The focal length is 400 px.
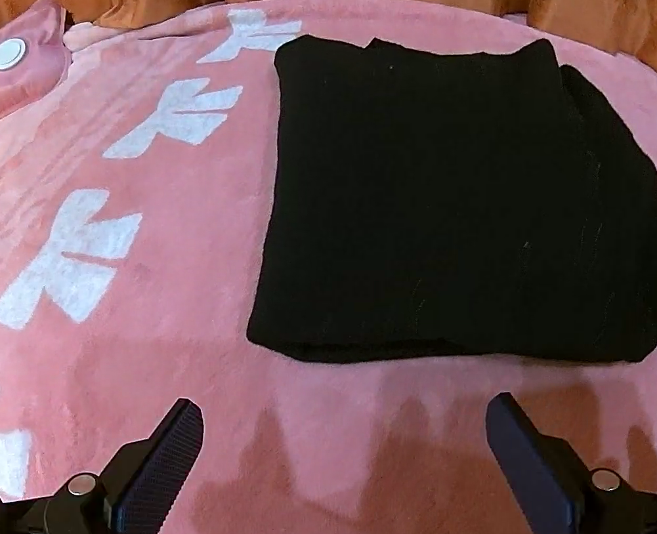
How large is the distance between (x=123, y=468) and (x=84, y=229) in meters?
0.205

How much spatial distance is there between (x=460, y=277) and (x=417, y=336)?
0.030 meters

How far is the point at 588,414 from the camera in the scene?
13.5 centimetres

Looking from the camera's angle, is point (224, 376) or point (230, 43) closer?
point (224, 376)

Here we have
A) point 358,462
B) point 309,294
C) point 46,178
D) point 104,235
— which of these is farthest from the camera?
point 46,178

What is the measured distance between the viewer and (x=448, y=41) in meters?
0.332

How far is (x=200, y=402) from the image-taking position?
0.157 m

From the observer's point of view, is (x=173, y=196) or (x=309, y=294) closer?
(x=309, y=294)

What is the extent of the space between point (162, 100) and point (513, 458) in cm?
35.6

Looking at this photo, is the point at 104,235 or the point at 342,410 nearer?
the point at 342,410

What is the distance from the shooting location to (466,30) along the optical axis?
1.129 feet

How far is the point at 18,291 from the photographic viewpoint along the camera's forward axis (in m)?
0.207

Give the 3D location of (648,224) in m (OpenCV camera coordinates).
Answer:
(0.164, -0.025, 0.159)

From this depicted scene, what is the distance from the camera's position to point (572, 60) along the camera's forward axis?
314 mm

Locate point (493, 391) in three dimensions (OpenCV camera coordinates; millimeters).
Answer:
(66, 50, 148)

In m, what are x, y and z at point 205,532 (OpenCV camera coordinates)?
(-0.048, 0.101, 0.125)

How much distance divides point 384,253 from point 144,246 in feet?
0.449

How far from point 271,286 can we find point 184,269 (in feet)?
0.196

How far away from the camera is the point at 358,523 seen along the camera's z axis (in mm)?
124

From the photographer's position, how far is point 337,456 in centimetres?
14.0

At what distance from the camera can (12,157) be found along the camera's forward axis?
313 millimetres

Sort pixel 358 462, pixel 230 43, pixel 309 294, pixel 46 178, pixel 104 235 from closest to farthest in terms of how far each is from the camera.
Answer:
pixel 358 462 < pixel 309 294 < pixel 104 235 < pixel 46 178 < pixel 230 43

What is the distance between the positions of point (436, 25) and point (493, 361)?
1.154 ft
